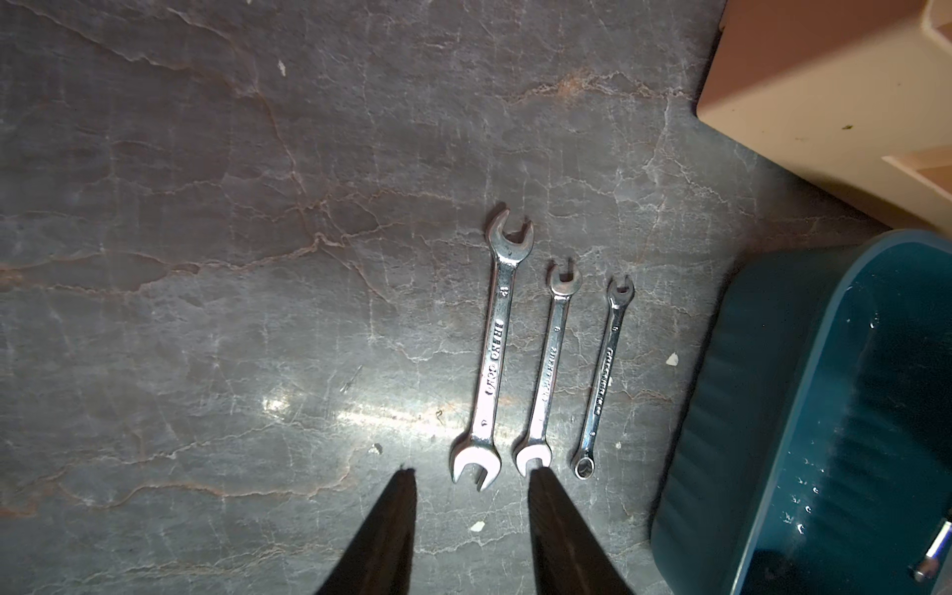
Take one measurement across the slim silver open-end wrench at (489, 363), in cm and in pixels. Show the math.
Real span ≈ 12.3 cm
Edges: (475, 464), (507, 240)
Span in pixels = √((507 - 475)² + (464 - 240)²) = 226 px
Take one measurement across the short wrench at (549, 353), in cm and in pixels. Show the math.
Real span ≈ 10.2 cm
Edges: (532, 459), (562, 281)
Span in pixels = √((562 - 532)² + (459 - 281)²) = 181 px
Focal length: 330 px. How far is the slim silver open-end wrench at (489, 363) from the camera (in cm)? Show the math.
Depth = focal length · real span / span in pixels = 330 · 12.3 / 226 = 18.0 cm
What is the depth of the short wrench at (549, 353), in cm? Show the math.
Depth = focal length · real span / span in pixels = 330 · 10.2 / 181 = 18.6 cm
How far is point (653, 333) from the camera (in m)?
0.214
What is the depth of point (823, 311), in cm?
15.3
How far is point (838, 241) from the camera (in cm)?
23.5
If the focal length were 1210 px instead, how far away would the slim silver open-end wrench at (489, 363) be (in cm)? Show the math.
Depth = focal length · real span / span in pixels = 1210 · 12.3 / 226 = 65.9 cm
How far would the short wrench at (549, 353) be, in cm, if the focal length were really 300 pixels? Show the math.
Depth = focal length · real span / span in pixels = 300 · 10.2 / 181 = 16.9 cm
